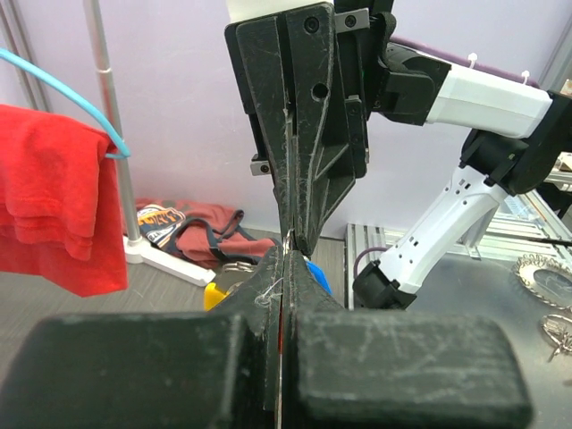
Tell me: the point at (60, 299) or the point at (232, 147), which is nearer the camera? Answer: Closer: the point at (60, 299)
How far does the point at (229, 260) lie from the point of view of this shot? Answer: 69.0 centimeters or so.
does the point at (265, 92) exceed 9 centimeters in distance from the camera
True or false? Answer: True
